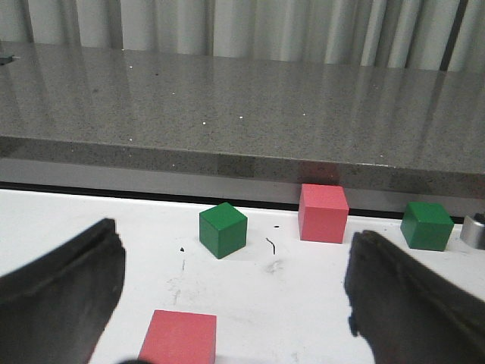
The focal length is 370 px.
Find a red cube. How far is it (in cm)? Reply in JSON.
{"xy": [323, 208], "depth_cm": 50.7}
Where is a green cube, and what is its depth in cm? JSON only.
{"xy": [223, 225], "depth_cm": 48.0}
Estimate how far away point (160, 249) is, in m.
0.508
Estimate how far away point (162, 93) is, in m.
0.791
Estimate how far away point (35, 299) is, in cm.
7.2
